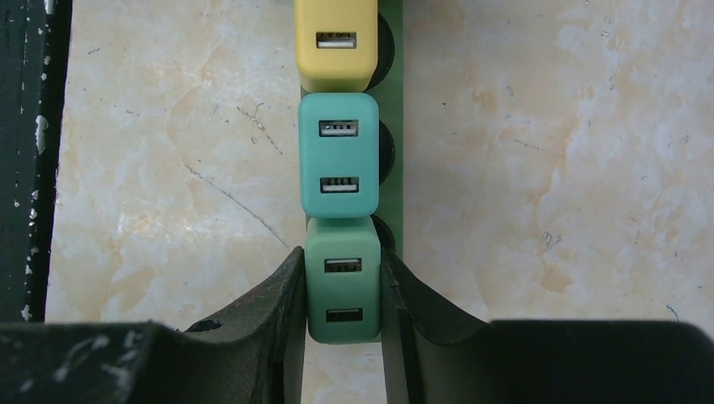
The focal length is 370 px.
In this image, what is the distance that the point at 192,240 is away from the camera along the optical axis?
192 millimetres

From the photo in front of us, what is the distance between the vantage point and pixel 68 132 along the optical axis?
17.9 cm

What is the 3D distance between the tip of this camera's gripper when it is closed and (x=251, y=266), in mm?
73

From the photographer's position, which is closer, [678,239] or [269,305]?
[269,305]

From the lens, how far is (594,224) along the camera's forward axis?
0.21 m

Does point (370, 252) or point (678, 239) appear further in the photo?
point (678, 239)

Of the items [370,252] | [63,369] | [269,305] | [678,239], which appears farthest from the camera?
[678,239]

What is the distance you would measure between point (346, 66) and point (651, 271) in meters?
0.23

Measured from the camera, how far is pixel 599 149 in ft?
0.66

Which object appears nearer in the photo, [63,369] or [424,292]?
[63,369]

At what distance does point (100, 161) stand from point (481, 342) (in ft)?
0.68

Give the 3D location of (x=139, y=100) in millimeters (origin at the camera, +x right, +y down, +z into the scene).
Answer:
(-108, -52, 179)

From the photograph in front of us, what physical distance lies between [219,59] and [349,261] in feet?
0.41

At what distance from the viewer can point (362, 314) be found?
0.12 m

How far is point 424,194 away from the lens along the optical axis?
0.651 ft

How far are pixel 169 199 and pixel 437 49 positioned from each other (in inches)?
6.24

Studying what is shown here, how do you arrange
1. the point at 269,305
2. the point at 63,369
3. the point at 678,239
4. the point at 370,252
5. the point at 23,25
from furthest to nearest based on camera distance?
1. the point at 678,239
2. the point at 23,25
3. the point at 370,252
4. the point at 269,305
5. the point at 63,369

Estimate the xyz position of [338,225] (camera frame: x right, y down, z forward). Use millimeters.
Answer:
(-6, 7, 123)

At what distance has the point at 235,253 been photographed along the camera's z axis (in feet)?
0.64

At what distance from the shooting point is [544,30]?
0.621ft

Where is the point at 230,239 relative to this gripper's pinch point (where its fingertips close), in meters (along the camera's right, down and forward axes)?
(-0.064, -0.002, 0.045)

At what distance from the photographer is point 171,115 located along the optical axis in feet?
0.59

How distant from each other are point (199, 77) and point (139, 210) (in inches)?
2.98

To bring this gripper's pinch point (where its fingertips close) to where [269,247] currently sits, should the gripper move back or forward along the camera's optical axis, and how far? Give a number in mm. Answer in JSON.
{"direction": "forward", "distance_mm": 47}

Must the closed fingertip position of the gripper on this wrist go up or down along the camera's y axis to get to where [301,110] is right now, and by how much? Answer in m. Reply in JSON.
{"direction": "up", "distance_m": 0.049}

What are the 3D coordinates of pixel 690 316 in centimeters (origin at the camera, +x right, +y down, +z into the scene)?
(20.7, 7.0, 22.5)

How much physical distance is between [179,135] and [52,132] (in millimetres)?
61
